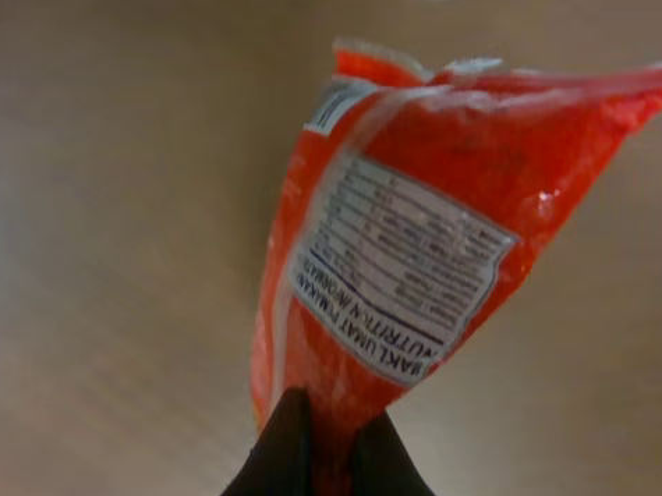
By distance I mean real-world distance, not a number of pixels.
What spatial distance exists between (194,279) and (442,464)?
170 millimetres

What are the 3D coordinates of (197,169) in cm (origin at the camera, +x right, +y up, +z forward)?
(-6.8, 4.0, 23.0)

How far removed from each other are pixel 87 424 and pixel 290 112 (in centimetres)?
19.0

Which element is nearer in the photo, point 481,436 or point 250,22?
point 250,22

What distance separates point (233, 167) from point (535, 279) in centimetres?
17.9

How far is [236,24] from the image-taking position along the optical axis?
0.758 feet

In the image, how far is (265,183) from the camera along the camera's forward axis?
0.235 m

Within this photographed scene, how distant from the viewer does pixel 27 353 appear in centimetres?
22.1

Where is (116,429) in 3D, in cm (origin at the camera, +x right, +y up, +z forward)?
(-10.9, -9.2, 22.7)

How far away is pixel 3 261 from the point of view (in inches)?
8.59

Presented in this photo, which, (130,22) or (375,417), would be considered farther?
(130,22)

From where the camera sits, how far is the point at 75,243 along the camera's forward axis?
22.3 cm

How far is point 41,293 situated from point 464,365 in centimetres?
22.4

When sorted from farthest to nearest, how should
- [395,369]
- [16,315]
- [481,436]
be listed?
[481,436] → [16,315] → [395,369]

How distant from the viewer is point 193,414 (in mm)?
232

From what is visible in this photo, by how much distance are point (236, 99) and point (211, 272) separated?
0.090m

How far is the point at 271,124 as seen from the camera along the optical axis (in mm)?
235

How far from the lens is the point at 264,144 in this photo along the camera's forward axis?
23.4cm

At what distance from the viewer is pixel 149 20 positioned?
0.739ft

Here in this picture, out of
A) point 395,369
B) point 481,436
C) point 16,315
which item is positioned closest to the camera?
point 395,369

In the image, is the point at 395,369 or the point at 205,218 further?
the point at 205,218

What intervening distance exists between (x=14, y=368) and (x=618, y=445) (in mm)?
334

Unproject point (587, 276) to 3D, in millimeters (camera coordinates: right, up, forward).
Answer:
(149, -17, 262)
